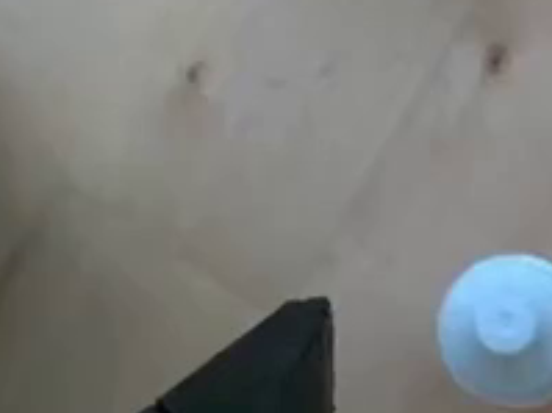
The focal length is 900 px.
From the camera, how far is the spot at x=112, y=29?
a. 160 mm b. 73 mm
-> a
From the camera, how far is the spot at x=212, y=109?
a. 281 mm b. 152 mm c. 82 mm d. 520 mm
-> b
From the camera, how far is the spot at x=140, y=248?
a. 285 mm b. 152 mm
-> b
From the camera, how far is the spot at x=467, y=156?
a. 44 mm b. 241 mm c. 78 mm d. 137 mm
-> d
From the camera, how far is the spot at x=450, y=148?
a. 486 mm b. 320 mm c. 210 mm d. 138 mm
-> d
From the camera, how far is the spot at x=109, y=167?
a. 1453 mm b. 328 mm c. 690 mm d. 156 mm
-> d
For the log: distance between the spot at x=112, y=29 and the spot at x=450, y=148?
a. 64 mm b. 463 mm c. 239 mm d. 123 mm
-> a
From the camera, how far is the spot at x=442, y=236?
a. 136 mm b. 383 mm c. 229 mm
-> a
